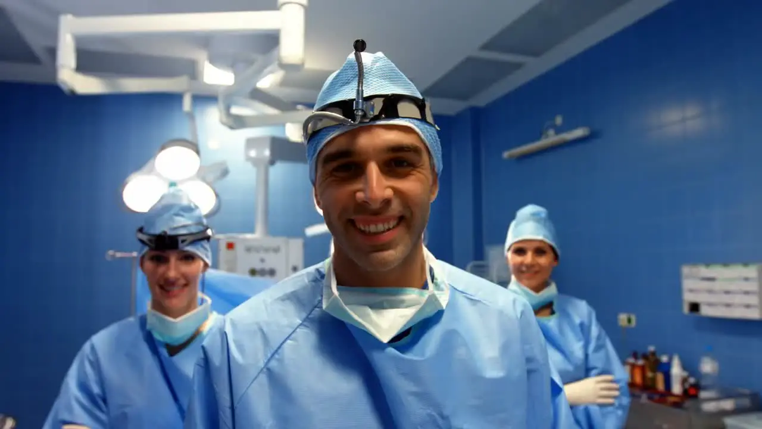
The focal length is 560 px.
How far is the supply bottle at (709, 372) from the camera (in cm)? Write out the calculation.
Opposite edges: (708, 346), (709, 398)
Actual size ≈ 25.0 cm
Size in pixels = √((709 - 708)² + (398 - 346)²) = 52 px
Distance from the camera = focal length · actual size / size in pixels = 560 · 25.0 / 52 = 269.2 cm
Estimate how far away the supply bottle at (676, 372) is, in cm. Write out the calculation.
Opposite edges: (677, 353), (677, 395)
Actual size ≈ 20.4 cm
Size in pixels = 395 - 353 = 42 px
Distance from the camera = focal length · actual size / size in pixels = 560 · 20.4 / 42 = 272.0 cm
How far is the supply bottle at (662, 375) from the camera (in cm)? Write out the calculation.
Opposite edges: (662, 354), (662, 391)
Actual size ≈ 19.3 cm
Size in pixels = 391 - 354 = 37 px
Distance from the camera = focal length · actual size / size in pixels = 560 · 19.3 / 37 = 292.1 cm
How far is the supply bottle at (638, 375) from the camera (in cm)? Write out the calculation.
Opposite edges: (638, 358), (637, 387)
Actual size ≈ 15.6 cm
Size in pixels = √((638 - 637)² + (387 - 358)²) = 29 px
Distance from the camera = focal length · actual size / size in pixels = 560 · 15.6 / 29 = 301.2 cm
